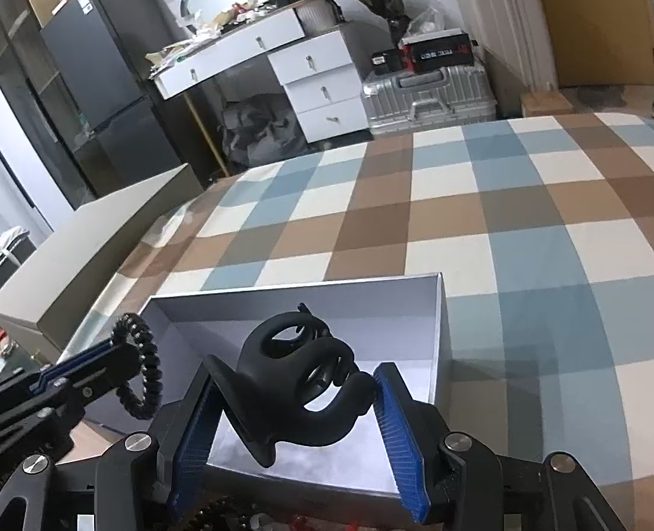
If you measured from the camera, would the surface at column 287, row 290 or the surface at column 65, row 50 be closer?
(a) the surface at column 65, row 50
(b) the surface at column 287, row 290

(b) the surface at column 287, row 290

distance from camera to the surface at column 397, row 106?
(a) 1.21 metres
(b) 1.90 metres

(a) 1.21 metres

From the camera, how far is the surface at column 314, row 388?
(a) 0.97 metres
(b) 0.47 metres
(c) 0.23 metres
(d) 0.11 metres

(d) 0.11 metres

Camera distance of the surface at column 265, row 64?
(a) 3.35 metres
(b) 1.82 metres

(b) 1.82 metres

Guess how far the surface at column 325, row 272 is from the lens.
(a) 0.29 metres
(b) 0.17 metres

(a) 0.29 metres

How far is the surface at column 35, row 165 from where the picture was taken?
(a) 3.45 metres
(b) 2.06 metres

(b) 2.06 metres

